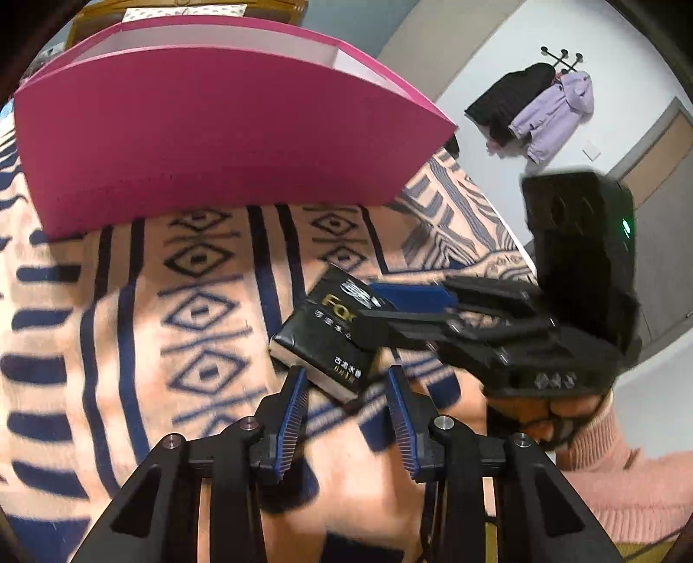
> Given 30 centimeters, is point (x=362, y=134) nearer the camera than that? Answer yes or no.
yes
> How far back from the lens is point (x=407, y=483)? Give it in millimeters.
Approximately 124 millimeters.
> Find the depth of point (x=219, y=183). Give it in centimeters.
Estimated at 13.5 centimeters.
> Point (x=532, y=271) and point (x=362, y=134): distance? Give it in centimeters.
roughly 42.0 centimeters
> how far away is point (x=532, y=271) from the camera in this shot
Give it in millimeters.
It's 404 millimeters away.
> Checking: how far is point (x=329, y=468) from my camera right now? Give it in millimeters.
Estimated at 112 millimeters.
